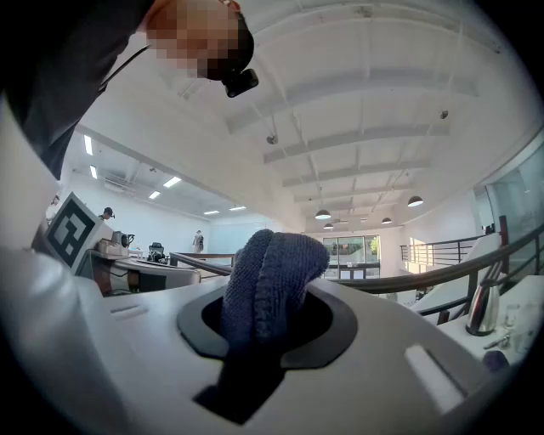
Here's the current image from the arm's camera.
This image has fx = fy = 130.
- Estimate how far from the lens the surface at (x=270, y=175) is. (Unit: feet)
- 13.3 ft
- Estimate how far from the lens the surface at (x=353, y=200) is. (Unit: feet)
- 17.9 ft
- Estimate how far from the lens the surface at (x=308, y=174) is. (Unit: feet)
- 14.1 ft
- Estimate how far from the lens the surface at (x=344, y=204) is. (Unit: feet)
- 19.3 ft
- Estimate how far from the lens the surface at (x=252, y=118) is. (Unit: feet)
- 6.8 ft
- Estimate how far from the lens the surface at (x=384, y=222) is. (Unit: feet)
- 15.8 ft
